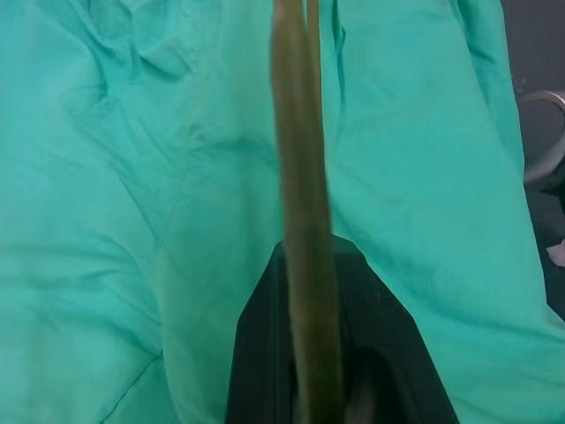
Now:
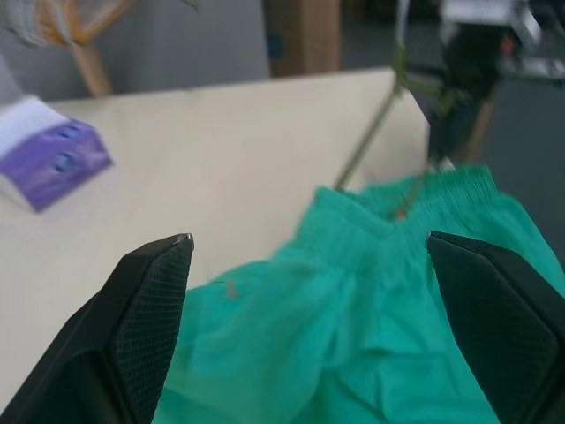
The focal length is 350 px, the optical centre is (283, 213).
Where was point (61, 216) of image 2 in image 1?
out of view
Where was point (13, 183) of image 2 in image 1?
out of view
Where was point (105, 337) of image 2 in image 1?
on the gripper
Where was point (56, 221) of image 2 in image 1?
out of view
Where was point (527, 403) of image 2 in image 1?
on the gripper
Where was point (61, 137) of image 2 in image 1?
out of view
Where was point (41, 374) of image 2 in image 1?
on the gripper
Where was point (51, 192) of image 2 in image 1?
out of view
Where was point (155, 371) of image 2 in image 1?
on the gripper
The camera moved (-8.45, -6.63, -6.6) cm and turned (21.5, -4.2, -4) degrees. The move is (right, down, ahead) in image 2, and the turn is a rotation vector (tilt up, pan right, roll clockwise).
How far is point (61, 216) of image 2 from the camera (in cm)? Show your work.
In image 1: out of view, so can't triangulate
Depth ≈ 41.1 cm
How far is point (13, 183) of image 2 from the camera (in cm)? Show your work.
In image 1: out of view, so can't triangulate
Depth ≈ 39.7 cm
